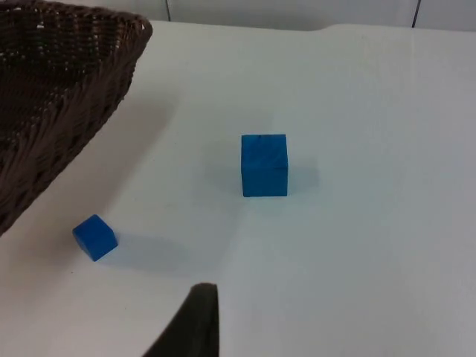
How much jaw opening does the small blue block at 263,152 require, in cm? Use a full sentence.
The breadth of the small blue block at 263,152 is about 4.8 centimeters.
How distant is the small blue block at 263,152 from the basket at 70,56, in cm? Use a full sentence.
The distance of the basket at 70,56 from the small blue block at 263,152 is about 23.2 centimeters.
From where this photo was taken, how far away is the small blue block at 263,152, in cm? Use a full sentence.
The distance from the camera to the small blue block at 263,152 is 48.1 centimeters.
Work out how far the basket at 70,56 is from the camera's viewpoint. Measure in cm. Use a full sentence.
The z-distance from the camera to the basket at 70,56 is 49.2 centimeters.
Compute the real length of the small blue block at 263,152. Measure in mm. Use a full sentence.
Tip to tip, the small blue block at 263,152 measures about 67 millimeters.
